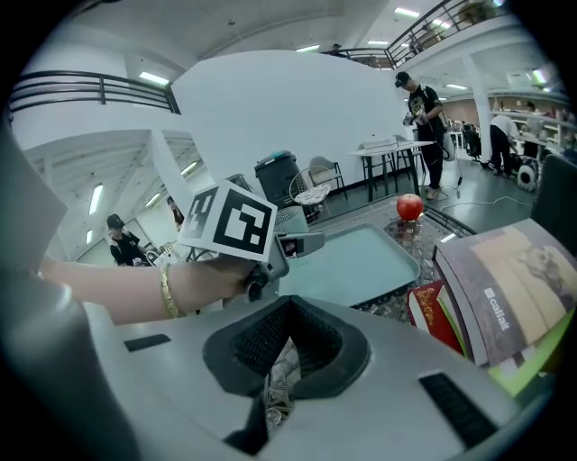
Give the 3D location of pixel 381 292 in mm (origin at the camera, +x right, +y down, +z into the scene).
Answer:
(175, 119, 217)

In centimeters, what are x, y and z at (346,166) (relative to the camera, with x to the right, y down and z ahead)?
(104.6, -117.0, 225.8)

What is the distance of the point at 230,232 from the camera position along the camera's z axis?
11.3 centimetres

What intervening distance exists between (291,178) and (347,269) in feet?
5.344

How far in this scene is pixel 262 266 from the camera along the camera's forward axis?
0.446 ft

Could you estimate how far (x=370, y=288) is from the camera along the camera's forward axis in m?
0.234

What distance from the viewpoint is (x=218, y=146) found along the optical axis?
7.049 feet

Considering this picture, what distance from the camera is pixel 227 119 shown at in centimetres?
192.3

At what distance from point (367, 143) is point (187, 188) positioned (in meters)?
2.425

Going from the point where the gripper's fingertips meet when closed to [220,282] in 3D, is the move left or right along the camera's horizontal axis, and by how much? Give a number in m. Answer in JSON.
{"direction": "left", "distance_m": 0.075}

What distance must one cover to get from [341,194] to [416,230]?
229.0cm

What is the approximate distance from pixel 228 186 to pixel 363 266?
311mm

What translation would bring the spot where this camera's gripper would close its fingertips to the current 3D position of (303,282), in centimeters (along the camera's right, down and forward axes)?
(4.1, 7.7, 21.6)

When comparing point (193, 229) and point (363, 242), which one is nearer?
point (193, 229)

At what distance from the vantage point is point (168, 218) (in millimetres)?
4852

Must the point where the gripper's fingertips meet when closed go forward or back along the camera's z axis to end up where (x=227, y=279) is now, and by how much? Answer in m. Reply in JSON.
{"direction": "forward", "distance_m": 0.044}

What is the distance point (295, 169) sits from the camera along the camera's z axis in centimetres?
172.5

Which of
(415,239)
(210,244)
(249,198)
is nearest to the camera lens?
(210,244)

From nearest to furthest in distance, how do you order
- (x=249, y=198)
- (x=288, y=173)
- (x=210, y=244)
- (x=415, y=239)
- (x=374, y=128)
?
(x=210, y=244) < (x=249, y=198) < (x=415, y=239) < (x=288, y=173) < (x=374, y=128)

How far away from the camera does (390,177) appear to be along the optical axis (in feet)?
7.149

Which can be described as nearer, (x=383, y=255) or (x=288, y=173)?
(x=383, y=255)

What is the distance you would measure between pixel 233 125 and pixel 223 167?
2.592 ft

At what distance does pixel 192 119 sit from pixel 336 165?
288.3 centimetres

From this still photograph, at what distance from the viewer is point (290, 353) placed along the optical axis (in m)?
0.200

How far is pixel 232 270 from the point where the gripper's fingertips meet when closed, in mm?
80

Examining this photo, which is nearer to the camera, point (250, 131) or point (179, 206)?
point (179, 206)

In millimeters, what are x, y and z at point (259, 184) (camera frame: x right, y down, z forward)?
(-574, -866, 2472)
